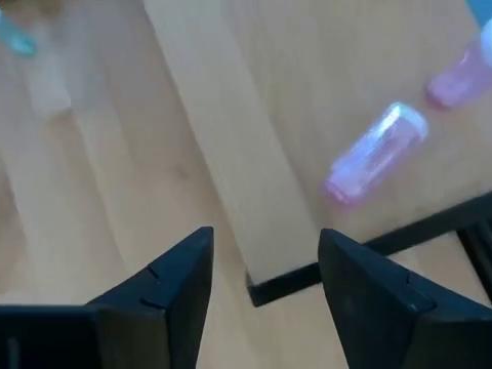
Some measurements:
Prompt: how wide is the pink bottle located at (397, 133), more than 2 inches?
Response: No

Prompt: The pink bottle located at (397, 133) — depth?
Response: 7.8 inches

Prompt: What size is the pink bottle located at (397, 133) along its longest edge?
Response: 2.7 inches

